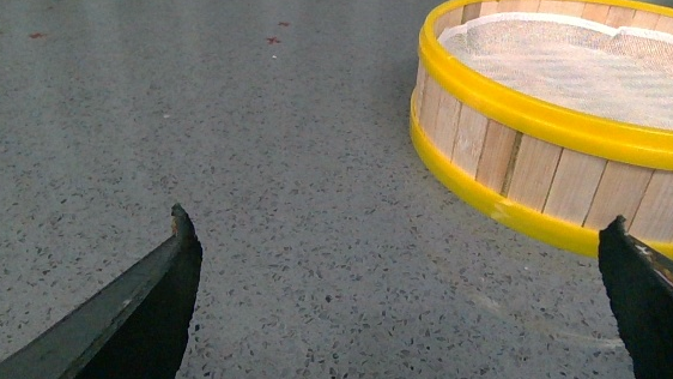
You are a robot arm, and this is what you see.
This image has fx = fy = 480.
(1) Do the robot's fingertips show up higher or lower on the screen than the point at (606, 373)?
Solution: The robot's fingertips are higher in the picture.
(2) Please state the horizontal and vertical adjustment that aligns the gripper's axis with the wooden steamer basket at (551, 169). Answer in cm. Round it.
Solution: Move the gripper 8 cm to the right and 4 cm down.
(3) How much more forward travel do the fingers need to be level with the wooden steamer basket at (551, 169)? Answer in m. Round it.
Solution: 0.10 m ahead.
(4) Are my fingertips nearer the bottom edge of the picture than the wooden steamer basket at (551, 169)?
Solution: Yes.
